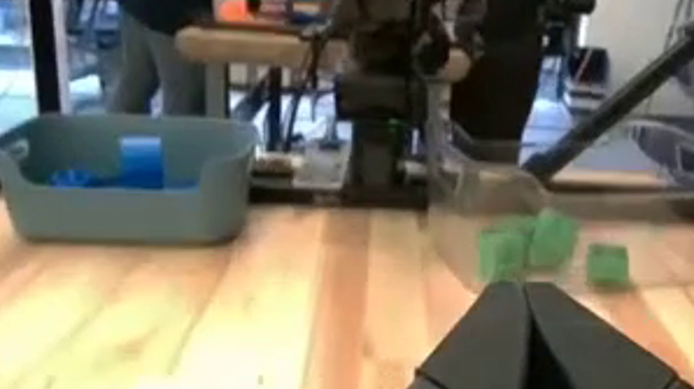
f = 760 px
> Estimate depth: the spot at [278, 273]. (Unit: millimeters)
534 mm.
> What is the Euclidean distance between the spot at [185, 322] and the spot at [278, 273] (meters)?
0.082 m.
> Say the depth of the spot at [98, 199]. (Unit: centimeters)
56.1 cm.
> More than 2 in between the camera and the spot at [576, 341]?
Yes.
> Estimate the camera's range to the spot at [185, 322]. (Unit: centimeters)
47.2 cm.
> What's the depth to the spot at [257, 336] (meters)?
0.459 m.
